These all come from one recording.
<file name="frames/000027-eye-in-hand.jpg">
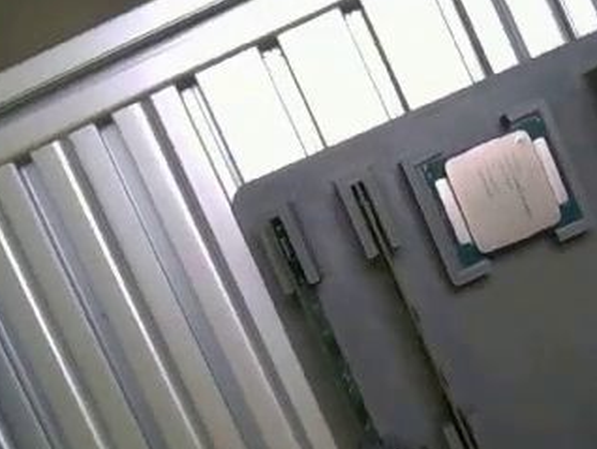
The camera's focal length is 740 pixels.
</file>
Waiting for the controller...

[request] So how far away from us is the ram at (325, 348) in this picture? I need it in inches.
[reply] 12.6
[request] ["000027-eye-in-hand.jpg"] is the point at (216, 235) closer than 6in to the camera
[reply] no
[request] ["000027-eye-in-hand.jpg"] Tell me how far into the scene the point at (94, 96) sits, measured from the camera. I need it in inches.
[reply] 13.2
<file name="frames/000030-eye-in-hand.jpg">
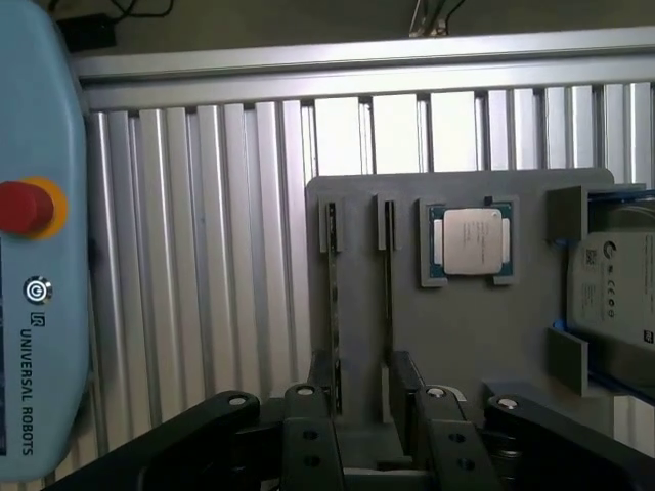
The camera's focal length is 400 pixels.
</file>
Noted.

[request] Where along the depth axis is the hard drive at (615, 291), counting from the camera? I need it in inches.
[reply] 8.8
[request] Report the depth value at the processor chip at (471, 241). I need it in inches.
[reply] 10.1
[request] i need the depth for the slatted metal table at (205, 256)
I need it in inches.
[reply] 11.2
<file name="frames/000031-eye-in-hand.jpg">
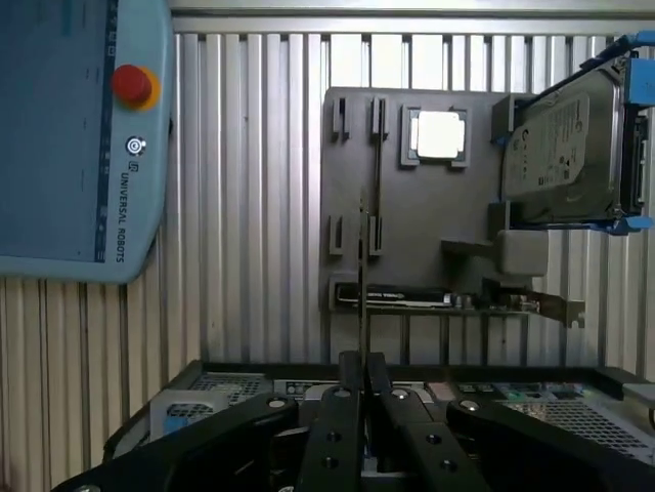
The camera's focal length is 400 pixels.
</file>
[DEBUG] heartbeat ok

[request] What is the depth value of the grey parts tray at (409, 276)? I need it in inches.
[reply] 15.3
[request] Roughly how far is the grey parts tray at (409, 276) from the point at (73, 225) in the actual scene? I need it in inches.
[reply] 12.3
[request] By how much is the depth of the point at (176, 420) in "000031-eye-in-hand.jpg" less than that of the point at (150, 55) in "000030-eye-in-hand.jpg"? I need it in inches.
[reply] 1.5
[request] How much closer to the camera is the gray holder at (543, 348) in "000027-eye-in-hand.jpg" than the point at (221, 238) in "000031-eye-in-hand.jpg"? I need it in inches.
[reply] 3.3
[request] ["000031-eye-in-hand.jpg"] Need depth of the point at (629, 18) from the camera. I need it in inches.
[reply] 15.6
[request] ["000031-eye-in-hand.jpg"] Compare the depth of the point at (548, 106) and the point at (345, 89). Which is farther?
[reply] point at (345, 89)
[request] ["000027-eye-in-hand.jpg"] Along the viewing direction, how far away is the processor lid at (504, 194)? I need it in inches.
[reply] 11.8
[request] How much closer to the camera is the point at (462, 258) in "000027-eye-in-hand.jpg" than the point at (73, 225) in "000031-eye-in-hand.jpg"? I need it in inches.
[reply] 2.1
